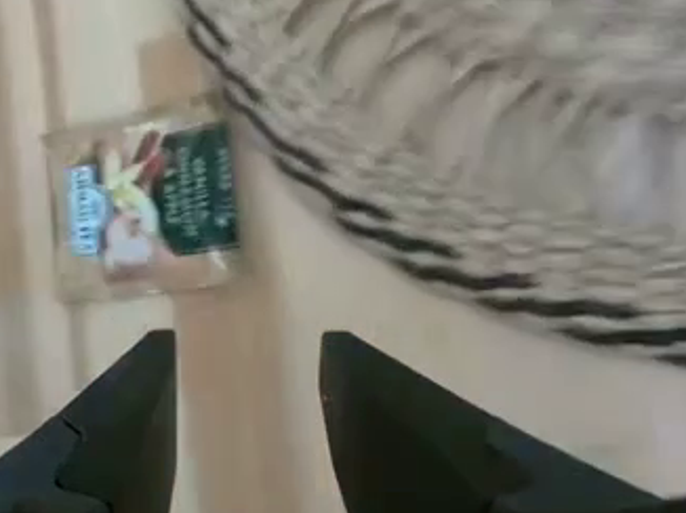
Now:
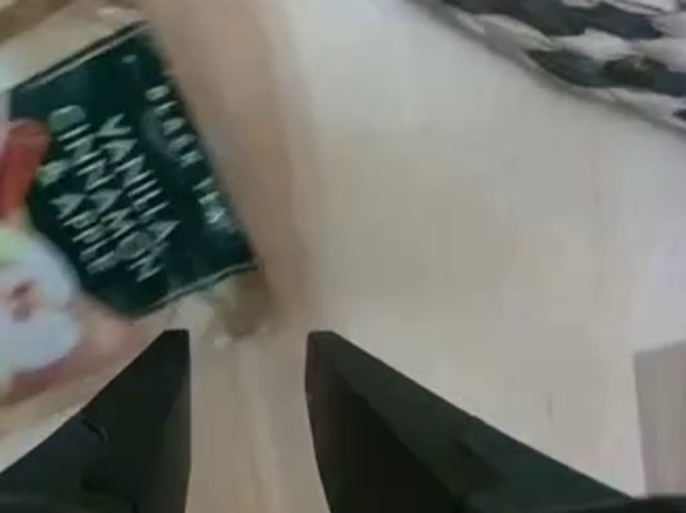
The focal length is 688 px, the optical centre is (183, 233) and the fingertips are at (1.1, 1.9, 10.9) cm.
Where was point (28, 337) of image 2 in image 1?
[130, 246]
